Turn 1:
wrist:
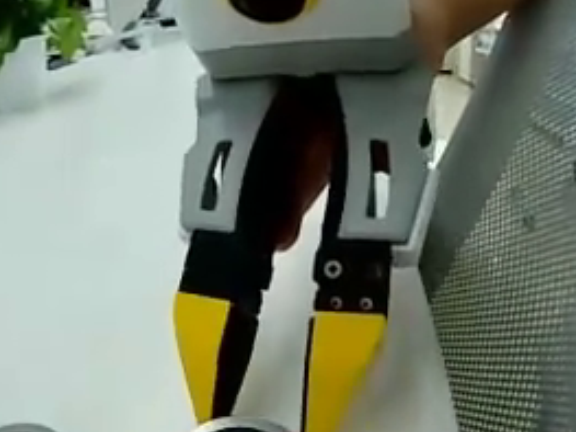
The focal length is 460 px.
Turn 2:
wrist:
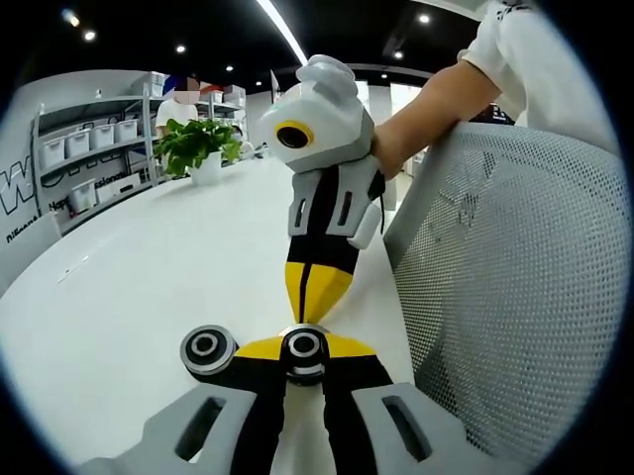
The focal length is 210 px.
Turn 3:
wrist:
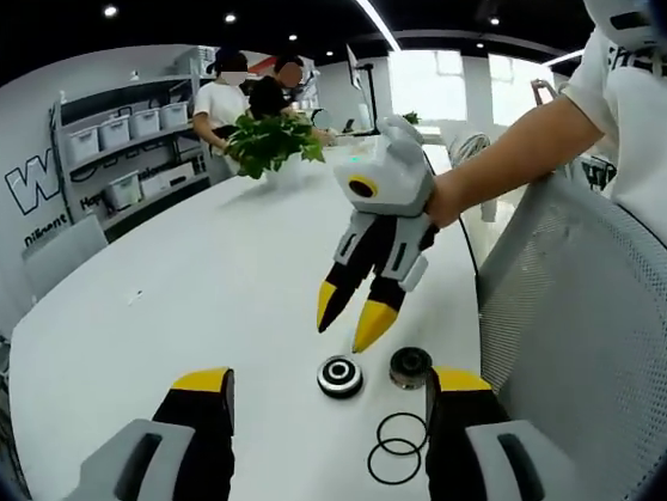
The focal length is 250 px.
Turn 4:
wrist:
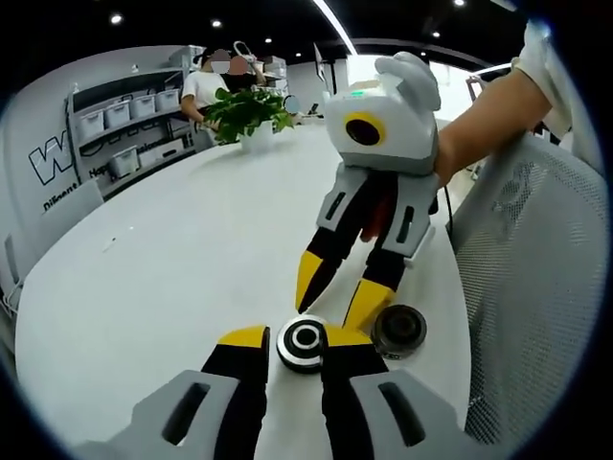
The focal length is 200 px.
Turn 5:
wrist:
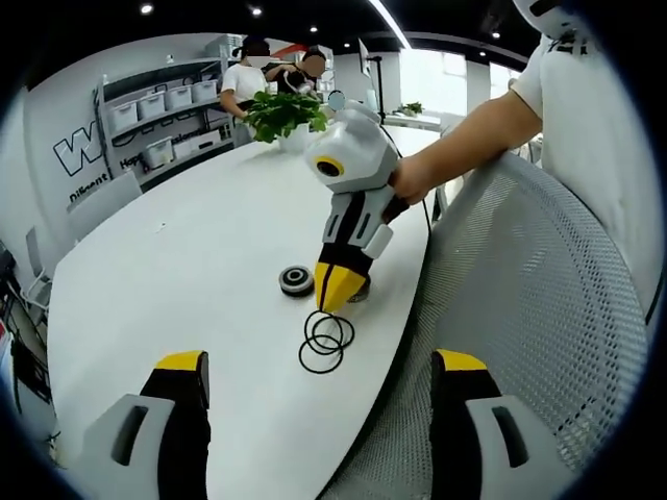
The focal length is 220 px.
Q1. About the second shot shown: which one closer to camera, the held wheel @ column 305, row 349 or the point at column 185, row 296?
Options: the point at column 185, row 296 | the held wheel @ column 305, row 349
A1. the held wheel @ column 305, row 349

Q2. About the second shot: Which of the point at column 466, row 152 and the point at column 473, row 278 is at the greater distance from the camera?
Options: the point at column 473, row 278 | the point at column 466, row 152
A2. the point at column 466, row 152

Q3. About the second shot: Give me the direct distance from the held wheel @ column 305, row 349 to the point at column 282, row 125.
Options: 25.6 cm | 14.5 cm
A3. 14.5 cm

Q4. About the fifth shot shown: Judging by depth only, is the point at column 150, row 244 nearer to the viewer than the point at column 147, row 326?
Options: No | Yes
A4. No

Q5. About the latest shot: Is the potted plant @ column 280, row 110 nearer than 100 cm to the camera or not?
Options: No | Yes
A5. Yes

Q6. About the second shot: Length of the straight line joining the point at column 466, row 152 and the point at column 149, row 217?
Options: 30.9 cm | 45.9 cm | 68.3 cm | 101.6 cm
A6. 68.3 cm

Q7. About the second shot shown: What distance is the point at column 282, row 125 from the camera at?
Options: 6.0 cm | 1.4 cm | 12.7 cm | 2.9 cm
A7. 12.7 cm

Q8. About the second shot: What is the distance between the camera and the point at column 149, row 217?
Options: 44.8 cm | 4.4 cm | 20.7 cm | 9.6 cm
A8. 44.8 cm

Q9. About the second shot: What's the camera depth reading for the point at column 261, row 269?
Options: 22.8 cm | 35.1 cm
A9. 22.8 cm

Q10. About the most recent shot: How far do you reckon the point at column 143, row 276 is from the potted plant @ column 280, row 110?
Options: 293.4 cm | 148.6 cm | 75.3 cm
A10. 75.3 cm

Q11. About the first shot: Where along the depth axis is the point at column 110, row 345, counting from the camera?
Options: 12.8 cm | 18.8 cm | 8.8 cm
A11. 18.8 cm

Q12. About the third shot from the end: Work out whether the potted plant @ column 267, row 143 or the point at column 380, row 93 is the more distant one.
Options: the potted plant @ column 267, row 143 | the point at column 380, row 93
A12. the point at column 380, row 93

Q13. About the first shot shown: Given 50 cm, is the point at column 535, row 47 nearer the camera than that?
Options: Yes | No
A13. Yes

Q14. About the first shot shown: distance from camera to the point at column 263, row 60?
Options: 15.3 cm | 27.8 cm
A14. 15.3 cm

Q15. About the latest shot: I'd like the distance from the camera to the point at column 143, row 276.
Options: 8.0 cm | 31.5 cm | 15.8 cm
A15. 31.5 cm

